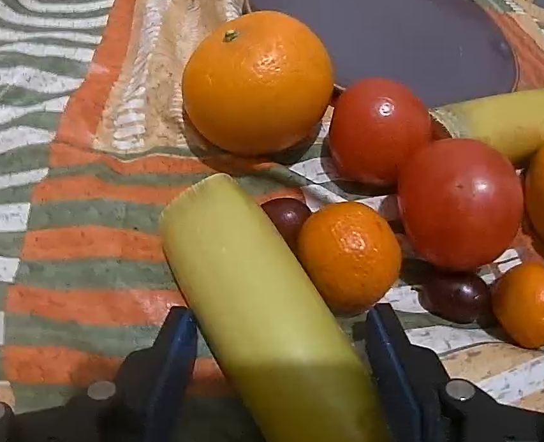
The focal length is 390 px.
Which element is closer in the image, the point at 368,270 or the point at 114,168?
the point at 368,270

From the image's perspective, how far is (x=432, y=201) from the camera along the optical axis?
12.2 centimetres

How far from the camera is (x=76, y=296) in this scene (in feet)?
0.396

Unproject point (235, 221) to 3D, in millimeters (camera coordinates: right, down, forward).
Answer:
(-11, 0, 117)

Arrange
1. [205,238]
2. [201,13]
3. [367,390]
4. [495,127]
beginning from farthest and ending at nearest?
[201,13] → [495,127] → [205,238] → [367,390]

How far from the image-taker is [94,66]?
0.644 feet

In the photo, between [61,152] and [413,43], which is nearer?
[61,152]

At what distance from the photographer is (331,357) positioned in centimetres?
9.9

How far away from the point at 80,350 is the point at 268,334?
0.200 ft

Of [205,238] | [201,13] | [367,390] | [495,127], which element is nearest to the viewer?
[367,390]

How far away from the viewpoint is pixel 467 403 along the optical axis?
0.068 meters

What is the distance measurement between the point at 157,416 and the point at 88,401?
15 mm

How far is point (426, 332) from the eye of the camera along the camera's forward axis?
0.124 metres

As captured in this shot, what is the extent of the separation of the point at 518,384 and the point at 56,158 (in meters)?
0.203

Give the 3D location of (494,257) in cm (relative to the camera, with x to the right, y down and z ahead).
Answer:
(7.9, 1.3, 12.3)

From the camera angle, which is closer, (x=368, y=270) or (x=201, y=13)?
(x=368, y=270)

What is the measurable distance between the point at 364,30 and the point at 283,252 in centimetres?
19.0

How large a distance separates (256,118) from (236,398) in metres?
0.100

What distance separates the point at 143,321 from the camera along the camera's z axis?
0.121m

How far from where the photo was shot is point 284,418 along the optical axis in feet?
0.307

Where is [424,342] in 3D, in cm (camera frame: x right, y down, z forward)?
(5.1, 4.1, 12.0)

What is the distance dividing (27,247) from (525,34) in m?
0.403

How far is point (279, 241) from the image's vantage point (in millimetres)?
119
